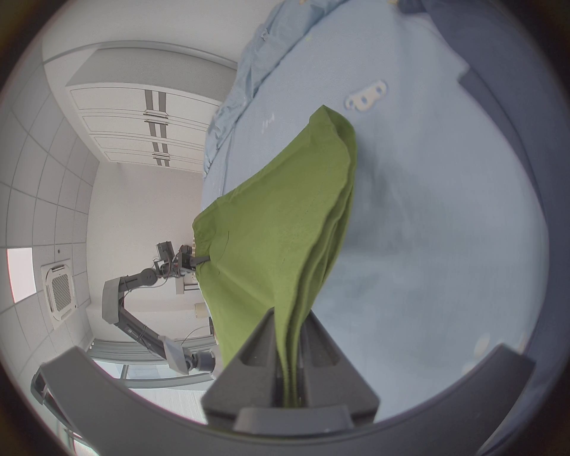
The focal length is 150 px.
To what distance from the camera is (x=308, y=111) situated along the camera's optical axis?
19.1 cm

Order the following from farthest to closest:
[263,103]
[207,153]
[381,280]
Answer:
[207,153]
[263,103]
[381,280]

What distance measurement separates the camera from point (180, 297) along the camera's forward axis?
9.196 feet

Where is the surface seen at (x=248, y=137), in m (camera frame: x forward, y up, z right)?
(0.392, 0.260, -0.103)

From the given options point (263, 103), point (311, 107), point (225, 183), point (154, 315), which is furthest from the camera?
point (154, 315)

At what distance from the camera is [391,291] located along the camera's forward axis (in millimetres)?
100

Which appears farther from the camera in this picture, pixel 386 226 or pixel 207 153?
pixel 207 153

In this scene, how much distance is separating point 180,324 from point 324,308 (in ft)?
13.379

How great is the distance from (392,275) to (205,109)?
156.2 cm

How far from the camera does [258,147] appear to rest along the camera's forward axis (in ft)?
1.056

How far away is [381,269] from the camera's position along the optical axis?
109mm

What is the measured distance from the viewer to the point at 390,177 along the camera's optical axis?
0.107 m

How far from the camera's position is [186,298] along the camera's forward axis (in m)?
2.876

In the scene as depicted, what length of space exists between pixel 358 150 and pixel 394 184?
0.171ft

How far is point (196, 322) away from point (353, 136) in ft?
13.696

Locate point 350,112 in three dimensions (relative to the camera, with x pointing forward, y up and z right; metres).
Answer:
(0.136, 0.127, 0.073)

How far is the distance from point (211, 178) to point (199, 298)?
3.224 m

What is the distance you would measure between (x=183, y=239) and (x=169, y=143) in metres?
2.207

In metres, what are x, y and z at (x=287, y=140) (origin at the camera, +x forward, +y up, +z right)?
(0.230, 0.143, 0.006)

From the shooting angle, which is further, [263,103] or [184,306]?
[184,306]

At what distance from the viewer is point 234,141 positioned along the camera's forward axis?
0.517 metres

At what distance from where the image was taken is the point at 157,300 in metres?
2.515

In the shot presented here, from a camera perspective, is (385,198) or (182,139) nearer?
(385,198)
